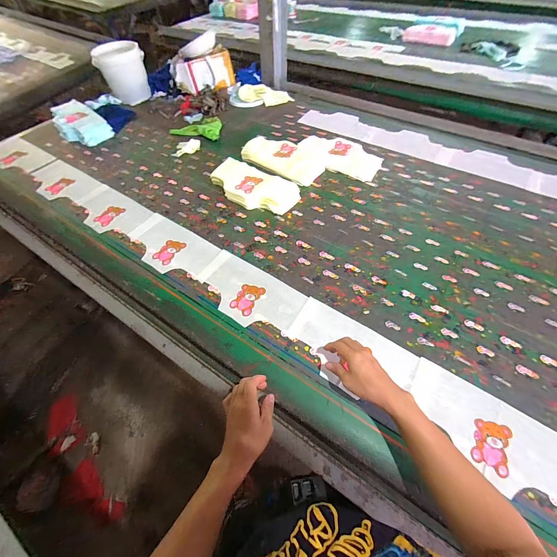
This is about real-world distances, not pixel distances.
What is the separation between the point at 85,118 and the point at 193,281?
92.3 cm

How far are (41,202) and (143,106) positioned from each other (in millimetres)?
695

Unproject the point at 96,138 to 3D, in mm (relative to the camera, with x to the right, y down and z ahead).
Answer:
(-718, -553, 1054)

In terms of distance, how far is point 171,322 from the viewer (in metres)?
0.664

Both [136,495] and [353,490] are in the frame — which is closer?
[353,490]

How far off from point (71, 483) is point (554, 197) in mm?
2196

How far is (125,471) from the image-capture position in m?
1.280

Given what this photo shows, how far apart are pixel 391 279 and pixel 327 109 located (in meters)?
0.901

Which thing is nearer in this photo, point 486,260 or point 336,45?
point 486,260

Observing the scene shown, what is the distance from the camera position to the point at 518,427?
0.495 m

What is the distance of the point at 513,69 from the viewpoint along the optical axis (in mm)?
1341

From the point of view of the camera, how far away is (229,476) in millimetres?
388

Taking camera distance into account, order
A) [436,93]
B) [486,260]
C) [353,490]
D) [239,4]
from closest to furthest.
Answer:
[353,490]
[486,260]
[436,93]
[239,4]

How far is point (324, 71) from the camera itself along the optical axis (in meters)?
1.768

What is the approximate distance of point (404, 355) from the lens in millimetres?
576

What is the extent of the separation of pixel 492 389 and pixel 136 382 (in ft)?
5.212

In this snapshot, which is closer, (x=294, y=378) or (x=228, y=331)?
(x=294, y=378)

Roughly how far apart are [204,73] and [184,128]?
30.7 cm

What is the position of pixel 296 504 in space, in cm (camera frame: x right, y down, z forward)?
(3.1, 37.9, 44.9)

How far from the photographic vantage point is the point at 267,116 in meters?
1.173

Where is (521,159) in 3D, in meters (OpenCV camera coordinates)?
(0.859, -0.422, 0.945)

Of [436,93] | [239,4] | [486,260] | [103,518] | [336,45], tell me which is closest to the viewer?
[486,260]

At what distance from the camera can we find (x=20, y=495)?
48.73 inches
